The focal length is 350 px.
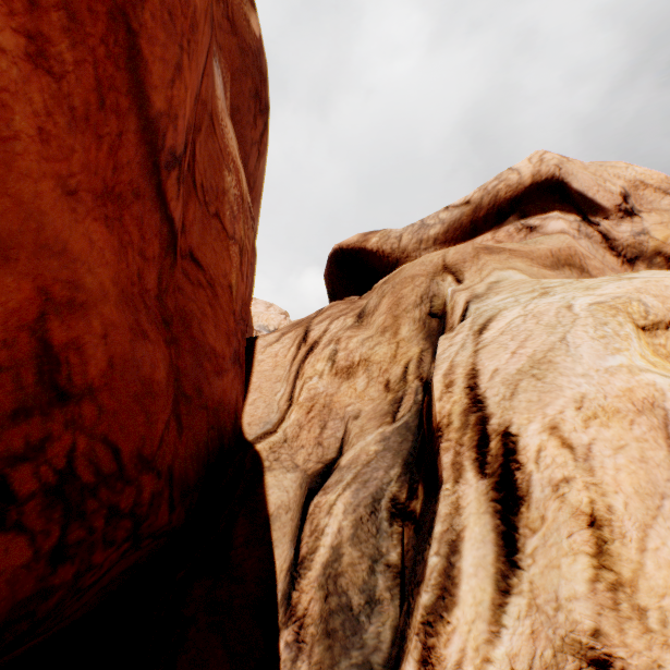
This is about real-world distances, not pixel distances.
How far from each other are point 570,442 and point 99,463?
3.73 meters

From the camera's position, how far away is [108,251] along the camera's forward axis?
239 centimetres

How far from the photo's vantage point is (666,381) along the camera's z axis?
293 centimetres

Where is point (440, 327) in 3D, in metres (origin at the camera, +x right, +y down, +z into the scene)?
(1.73, -0.12, 5.72)

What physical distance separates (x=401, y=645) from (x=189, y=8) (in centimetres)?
461

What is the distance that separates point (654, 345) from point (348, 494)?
3674 millimetres

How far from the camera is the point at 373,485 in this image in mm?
4249

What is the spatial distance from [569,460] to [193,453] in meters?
4.00

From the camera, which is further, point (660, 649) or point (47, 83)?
point (660, 649)

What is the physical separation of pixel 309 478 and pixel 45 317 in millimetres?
3728

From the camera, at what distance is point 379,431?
16.4 feet

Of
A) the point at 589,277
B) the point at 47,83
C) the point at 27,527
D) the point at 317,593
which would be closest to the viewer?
the point at 47,83

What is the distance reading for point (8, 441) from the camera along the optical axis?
231 cm

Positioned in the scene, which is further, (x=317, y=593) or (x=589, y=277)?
(x=589, y=277)

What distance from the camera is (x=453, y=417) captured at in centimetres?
322

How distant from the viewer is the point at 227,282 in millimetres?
5231

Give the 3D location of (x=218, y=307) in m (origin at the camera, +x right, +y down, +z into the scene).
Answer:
(-1.60, -0.37, 4.77)

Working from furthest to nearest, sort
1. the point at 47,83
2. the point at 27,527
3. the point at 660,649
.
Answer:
the point at 27,527 → the point at 660,649 → the point at 47,83

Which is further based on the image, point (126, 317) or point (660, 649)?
point (126, 317)

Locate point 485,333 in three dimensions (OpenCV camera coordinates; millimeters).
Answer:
(1645, -8, 3827)

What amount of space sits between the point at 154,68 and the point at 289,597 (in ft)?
15.7

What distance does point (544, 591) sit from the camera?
7.27ft

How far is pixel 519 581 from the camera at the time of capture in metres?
2.30
